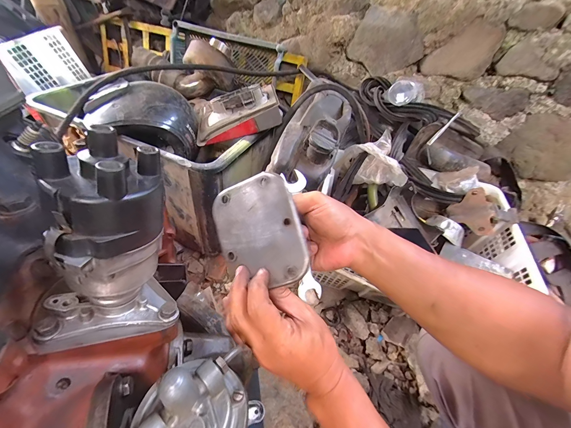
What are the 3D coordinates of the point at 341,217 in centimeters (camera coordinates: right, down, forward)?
(5.8, 0.4, 27.3)

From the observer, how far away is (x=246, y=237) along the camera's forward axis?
27.3cm

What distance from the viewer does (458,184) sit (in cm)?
71.9

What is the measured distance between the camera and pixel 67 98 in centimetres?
75.2

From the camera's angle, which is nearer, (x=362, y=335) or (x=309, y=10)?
(x=362, y=335)

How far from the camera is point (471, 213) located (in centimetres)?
64.3

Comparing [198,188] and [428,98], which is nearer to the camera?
[198,188]

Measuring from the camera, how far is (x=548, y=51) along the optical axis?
0.65 m

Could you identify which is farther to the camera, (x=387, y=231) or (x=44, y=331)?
(x=387, y=231)

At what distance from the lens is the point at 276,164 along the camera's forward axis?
53.7 cm

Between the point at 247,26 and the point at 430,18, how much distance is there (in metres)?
0.56

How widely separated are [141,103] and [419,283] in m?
0.68

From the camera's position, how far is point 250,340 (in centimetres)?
23.5

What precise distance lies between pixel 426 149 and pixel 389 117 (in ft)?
0.43

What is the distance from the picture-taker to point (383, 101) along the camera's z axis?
702mm

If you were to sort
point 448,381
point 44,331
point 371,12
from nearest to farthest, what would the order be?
point 44,331 < point 448,381 < point 371,12

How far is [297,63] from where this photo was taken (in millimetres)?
828

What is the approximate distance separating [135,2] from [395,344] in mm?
1357

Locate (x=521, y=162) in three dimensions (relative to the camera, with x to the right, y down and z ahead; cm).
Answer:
(69.4, -15.0, 77.2)

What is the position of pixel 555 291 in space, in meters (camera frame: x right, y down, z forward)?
(0.761, 0.217, 0.742)

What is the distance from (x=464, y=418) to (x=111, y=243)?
15.66 inches

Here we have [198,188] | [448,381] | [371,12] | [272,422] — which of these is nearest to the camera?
[448,381]

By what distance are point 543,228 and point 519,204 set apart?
0.303ft
